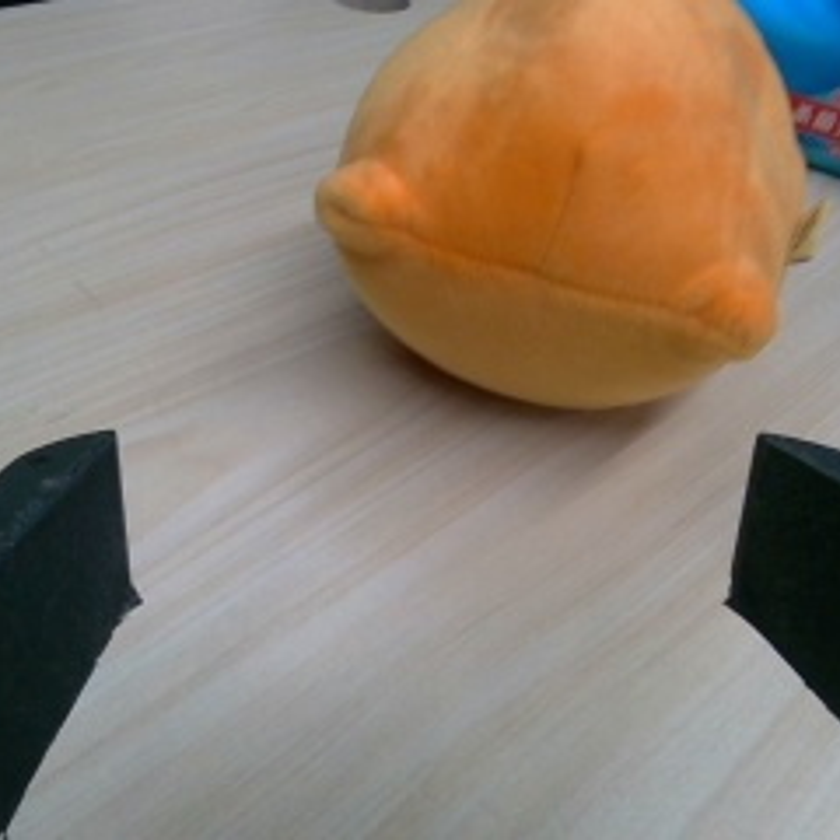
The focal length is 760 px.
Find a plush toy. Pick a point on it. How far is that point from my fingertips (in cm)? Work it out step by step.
Where the fingertips would meet: pixel (428, 470), depth ≈ 11.4 cm
Plush toy: pixel (575, 194), depth ≈ 16.3 cm
Ahead = object depth − fingertip depth = 16.3 − 11.4 = 4.9 cm
Right of the fingertips ≈ 3.6 cm
Down from the fingertips ≈ -5.6 cm
Straight-line distance = √(ahead² + right² + down²) = √(4.9² + 3.6² + (-5.6)²) = 8.3 cm
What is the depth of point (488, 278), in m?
0.17
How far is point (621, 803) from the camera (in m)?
0.15
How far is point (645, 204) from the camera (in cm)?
16.3
